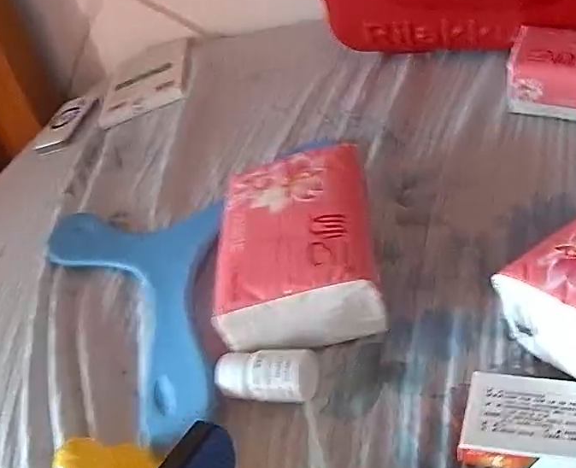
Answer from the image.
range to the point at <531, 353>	9.6 inches.
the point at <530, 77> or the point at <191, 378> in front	The point at <191, 378>.
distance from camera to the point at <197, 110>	19.9 inches.
